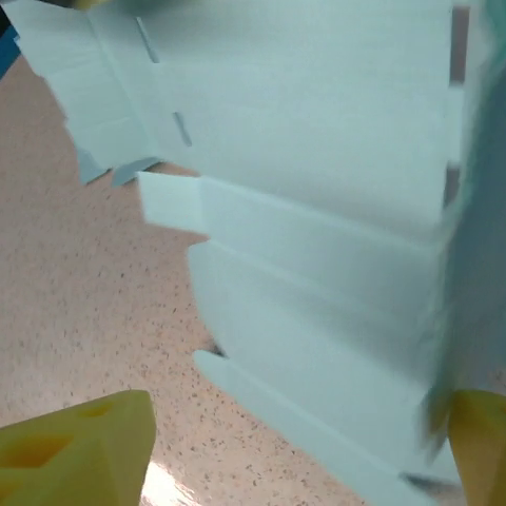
[request] Is the gripper more to the left than the pale blue die-cut paper box at (275,99) is?
[reply] No
[request] How far away along the pointing direction is the pale blue die-cut paper box at (275,99) from the gripper fingertips?
[reply] 121 millimetres
[request] in the cam frame, jaws up or down toward the pale blue die-cut paper box at (275,99)
[reply] Up
